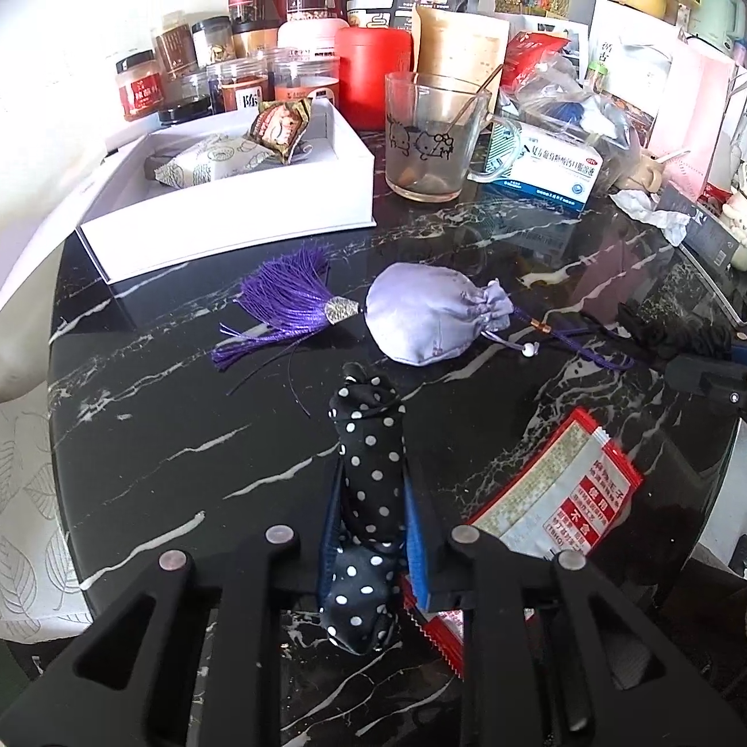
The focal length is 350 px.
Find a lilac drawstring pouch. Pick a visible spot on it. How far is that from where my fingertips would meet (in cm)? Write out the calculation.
Where the fingertips would meet: pixel (372, 463), depth ≈ 13.1 cm
Lilac drawstring pouch: pixel (423, 316), depth ≈ 16.9 cm
Ahead = object depth - fingertip depth = 16.9 - 13.1 = 3.8 cm
Right of the fingertips ≈ 2.5 cm
Down from the fingertips ≈ -6.1 cm
Total distance = √(ahead² + right² + down²) = √(3.8² + 2.5² + (-6.1)²) = 7.6 cm
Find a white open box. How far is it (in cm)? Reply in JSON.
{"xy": [228, 190], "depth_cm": 20.0}
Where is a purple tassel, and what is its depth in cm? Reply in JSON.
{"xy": [285, 305], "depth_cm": 20.6}
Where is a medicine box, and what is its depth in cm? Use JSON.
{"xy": [544, 167], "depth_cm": 29.0}
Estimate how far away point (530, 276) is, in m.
0.240
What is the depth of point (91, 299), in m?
0.213
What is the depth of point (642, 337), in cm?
12.5
